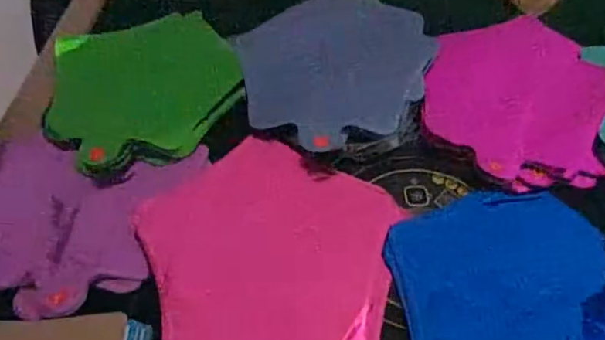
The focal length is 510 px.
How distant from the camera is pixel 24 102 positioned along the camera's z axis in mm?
613

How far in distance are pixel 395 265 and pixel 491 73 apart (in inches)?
11.60

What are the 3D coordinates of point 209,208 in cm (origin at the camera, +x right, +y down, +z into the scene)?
(-9.5, 3.8, 51.9)

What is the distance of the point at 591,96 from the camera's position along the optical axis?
1.946ft

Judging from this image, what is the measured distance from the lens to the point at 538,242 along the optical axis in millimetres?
498

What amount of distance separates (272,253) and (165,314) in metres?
0.108

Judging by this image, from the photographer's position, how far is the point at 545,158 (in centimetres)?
55.2

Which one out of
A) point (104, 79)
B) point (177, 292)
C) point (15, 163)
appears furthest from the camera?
point (104, 79)

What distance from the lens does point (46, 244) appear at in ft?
1.557

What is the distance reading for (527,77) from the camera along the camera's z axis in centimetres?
62.5

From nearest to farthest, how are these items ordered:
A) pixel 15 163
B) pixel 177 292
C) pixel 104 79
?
pixel 177 292 < pixel 15 163 < pixel 104 79

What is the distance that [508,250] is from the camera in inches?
19.32

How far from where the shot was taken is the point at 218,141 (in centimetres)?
57.3

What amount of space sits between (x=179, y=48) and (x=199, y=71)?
53 millimetres

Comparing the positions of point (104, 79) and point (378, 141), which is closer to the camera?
point (378, 141)

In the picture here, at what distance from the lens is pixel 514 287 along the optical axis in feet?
1.539

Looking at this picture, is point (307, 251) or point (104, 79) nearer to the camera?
point (307, 251)

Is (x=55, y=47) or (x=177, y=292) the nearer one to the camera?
(x=177, y=292)

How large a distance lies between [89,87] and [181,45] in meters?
0.130

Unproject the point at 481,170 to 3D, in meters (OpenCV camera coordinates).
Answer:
(0.188, 0.000, 0.547)

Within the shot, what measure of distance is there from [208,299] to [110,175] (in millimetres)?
181

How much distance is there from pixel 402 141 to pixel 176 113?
0.849 feet

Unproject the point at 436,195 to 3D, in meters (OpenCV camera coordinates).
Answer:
(0.136, 0.025, 0.531)
